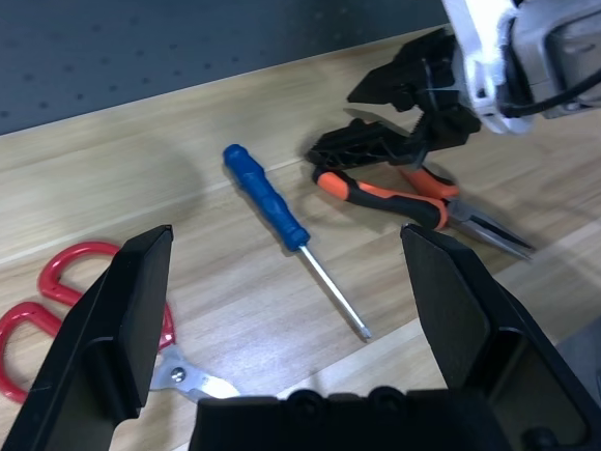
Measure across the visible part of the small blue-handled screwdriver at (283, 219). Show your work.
Physical span: about 15.5 cm
Edges: (228, 147), (370, 333)
Span in pixels = sqrt((370 - 228)^2 + (333 - 147)^2) = 234 px
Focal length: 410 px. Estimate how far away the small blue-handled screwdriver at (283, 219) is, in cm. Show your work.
Depth = focal length * physical span / span in pixels = 410 * 15.5 / 234 = 27.2 cm
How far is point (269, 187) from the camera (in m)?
0.273
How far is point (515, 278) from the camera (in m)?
0.284
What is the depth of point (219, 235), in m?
0.267
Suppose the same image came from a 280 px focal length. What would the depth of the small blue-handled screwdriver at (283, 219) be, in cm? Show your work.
Depth = focal length * physical span / span in pixels = 280 * 15.5 / 234 = 18.5 cm
